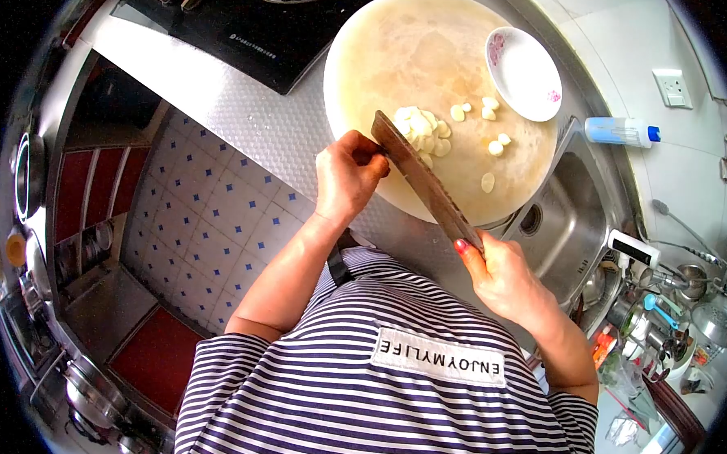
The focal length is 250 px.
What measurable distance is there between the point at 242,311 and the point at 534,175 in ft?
1.666

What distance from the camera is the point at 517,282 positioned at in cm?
21.2

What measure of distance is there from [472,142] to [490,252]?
0.196 m

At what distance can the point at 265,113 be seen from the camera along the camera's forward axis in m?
0.332

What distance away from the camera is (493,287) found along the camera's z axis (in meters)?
0.226

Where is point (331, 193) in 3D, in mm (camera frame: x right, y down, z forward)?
(-35, -37, 273)

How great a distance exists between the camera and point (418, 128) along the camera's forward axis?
1.034 ft

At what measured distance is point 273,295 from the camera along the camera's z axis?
276 mm

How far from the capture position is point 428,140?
1.054ft

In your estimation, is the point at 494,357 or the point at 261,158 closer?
the point at 494,357

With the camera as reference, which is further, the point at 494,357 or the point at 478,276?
the point at 478,276

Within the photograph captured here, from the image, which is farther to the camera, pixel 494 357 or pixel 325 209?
pixel 325 209

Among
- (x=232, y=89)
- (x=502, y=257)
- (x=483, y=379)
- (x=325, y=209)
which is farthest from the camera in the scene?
(x=232, y=89)

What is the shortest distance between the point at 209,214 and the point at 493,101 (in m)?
1.315

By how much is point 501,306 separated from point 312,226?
22.4 cm

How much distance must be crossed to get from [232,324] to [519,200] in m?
0.479

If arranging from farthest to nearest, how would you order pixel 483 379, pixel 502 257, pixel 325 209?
1. pixel 325 209
2. pixel 502 257
3. pixel 483 379

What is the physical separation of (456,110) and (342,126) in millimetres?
171

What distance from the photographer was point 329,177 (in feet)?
0.887

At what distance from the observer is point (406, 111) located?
0.317 metres

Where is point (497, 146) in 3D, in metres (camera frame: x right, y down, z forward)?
(0.207, -0.129, 0.334)

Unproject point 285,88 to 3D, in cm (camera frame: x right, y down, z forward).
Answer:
(-11.9, -21.1, 32.5)

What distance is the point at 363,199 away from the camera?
0.278 m
